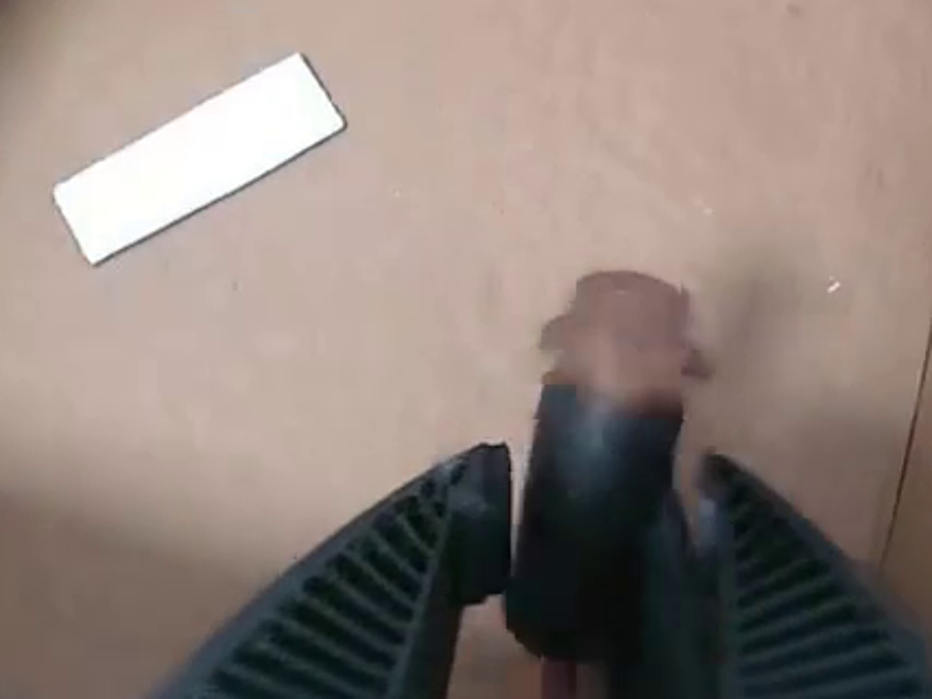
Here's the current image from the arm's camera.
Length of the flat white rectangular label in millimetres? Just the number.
52

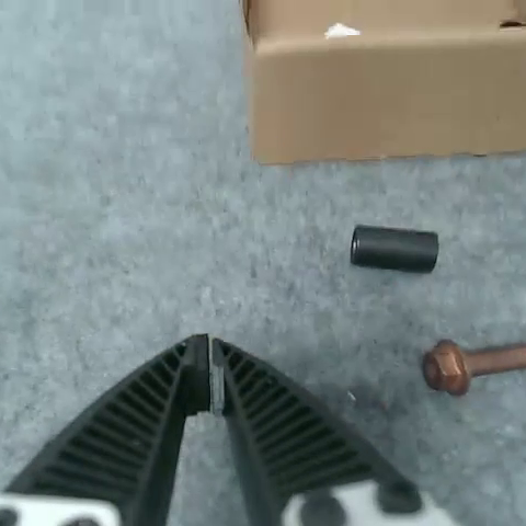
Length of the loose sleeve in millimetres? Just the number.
36

